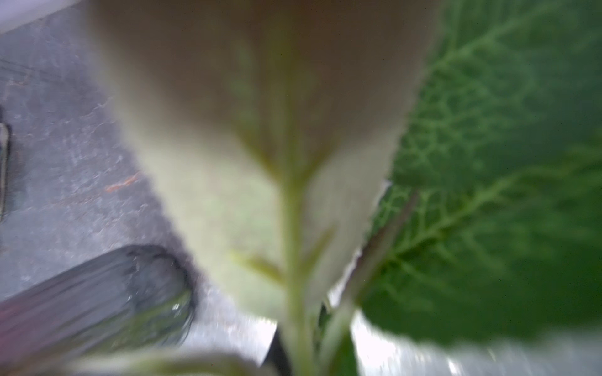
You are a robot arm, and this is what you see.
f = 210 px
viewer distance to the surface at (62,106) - 9.3 inches
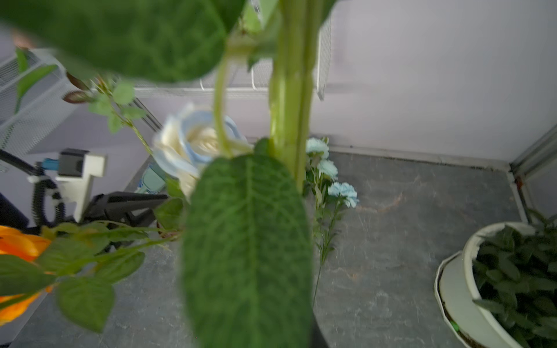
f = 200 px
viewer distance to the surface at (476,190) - 17.7 inches
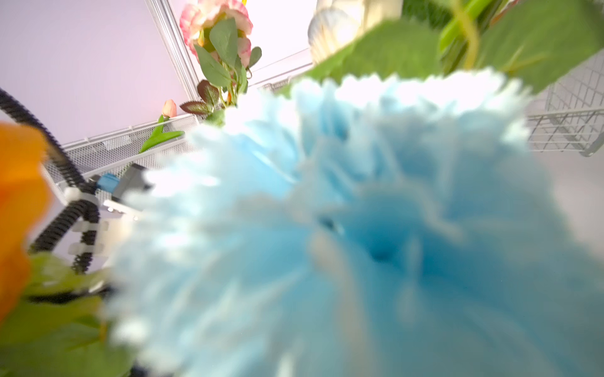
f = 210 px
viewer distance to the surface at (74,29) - 18.7 inches
